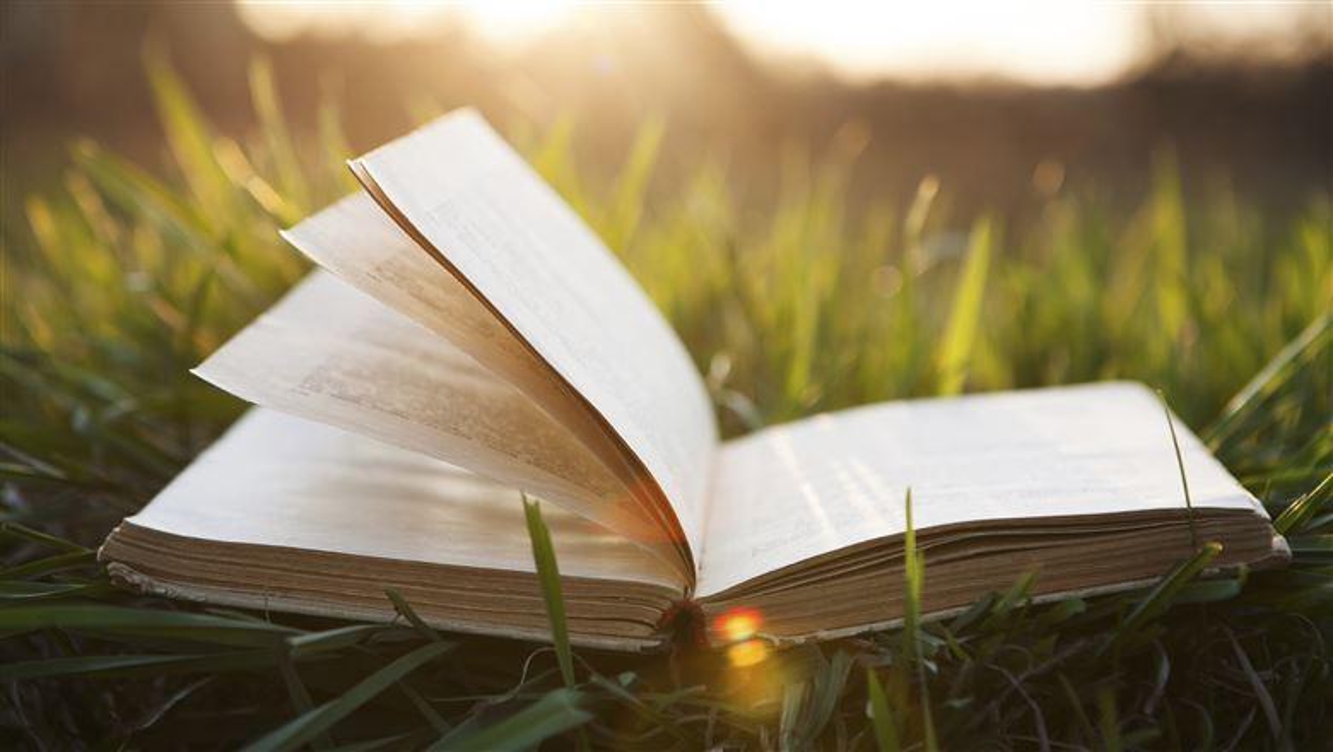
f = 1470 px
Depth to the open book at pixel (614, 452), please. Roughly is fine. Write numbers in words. Three hundred thirty-three millimetres.
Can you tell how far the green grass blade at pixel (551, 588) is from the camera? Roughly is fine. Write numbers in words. Three hundred ten millimetres.
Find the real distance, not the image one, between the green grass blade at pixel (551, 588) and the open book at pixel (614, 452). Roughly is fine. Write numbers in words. Thirty-eight millimetres.
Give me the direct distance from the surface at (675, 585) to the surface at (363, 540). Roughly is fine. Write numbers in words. Seventy-two millimetres.
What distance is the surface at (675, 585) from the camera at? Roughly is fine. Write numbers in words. Three hundred thirty millimetres.
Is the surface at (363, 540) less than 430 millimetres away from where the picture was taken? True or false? True.
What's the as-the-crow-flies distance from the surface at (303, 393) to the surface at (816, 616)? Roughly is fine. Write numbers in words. One hundred twenty-seven millimetres.
